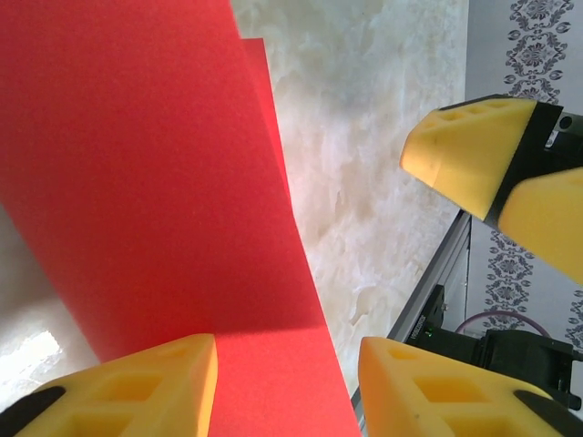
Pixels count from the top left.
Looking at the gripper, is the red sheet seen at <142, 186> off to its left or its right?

left

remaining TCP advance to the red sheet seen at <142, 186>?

0.009 meters

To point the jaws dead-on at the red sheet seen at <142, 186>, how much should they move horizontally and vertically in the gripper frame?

0.034 meters to the left, 0.043 meters up

